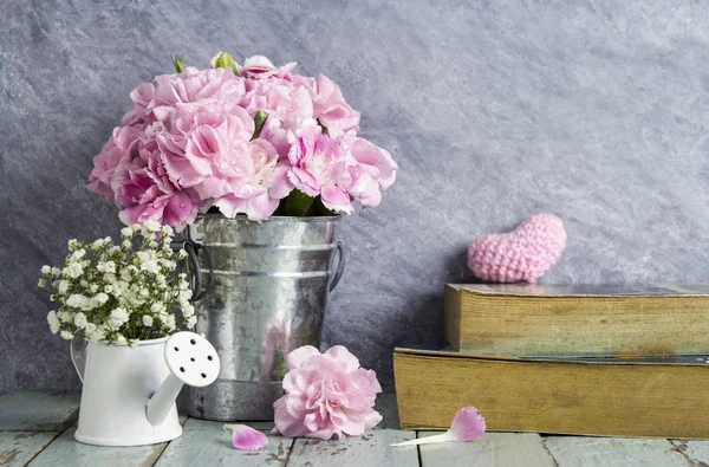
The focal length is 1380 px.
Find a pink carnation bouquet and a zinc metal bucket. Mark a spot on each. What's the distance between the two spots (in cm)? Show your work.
Pink carnation bouquet: at (238, 148), depth ≈ 83.8 cm
Zinc metal bucket: at (257, 304), depth ≈ 87.8 cm
Offset in the image plane ≈ 9.7 cm
Depth offset = 87.8 - 83.8 = 4.0 cm
Total distance = sqrt(offset in the image plane^2 + depth offset^2) = sqrt(9.7^2 + 4.0^2) = 10.5 cm
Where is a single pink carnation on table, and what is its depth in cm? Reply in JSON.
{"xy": [326, 395], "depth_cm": 82.9}
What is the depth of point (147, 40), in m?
0.978
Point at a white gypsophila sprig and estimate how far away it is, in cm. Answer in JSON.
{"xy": [119, 287], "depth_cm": 80.0}
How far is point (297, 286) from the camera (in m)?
0.885
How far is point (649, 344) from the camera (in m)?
0.864
